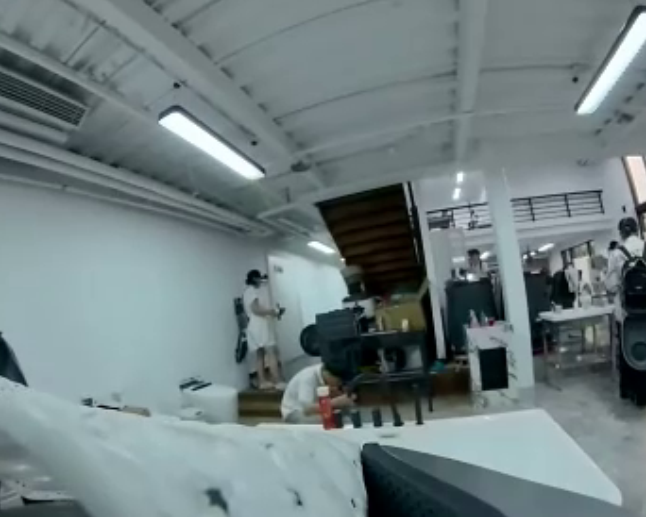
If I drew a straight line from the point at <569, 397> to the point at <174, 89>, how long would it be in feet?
13.5 feet
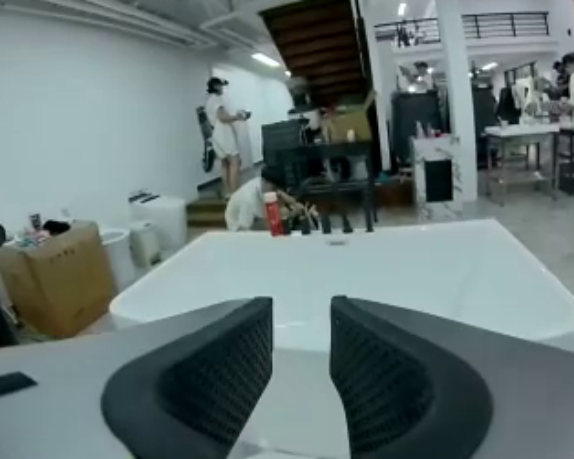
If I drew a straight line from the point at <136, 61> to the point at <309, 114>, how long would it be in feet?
7.9 feet
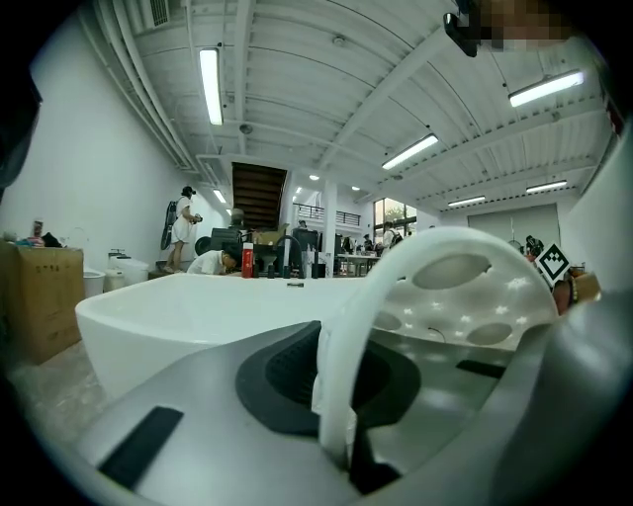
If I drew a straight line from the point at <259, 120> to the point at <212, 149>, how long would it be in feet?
4.0 feet
